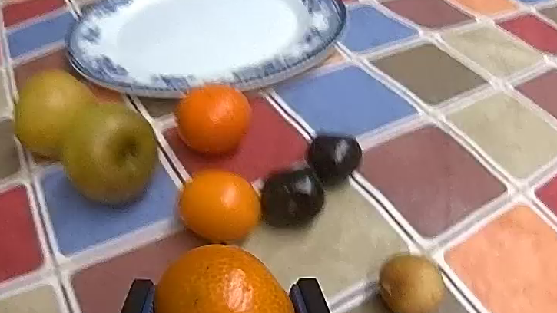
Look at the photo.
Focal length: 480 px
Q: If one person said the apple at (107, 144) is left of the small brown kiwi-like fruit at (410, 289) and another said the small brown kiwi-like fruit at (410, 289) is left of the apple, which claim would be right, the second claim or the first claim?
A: the first claim
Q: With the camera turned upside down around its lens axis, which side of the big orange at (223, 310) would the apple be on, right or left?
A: right
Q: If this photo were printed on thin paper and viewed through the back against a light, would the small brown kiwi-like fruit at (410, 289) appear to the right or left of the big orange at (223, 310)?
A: left
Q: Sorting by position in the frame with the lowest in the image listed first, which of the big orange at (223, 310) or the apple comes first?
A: the big orange
